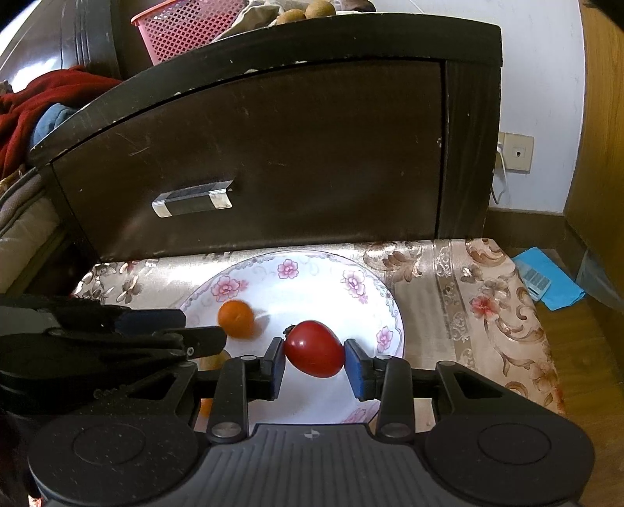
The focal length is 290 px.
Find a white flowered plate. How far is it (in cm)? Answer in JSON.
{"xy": [390, 300], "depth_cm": 19.3}
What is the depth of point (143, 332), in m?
0.165
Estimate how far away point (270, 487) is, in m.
0.039
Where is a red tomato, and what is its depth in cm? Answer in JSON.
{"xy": [314, 348], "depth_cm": 13.7}
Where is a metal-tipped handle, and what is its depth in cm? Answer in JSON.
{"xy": [193, 199], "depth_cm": 24.5}
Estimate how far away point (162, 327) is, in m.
0.178
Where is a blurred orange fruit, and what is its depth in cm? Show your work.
Location: (236, 318)
Opposite edges: (236, 299), (236, 338)
Apparent size = 338 − 299 = 39 px
Physical size ≈ 3.2 cm
Distance = focal length × physical size ÷ apparent size = 290 × 3.2 ÷ 39 = 23.8 cm
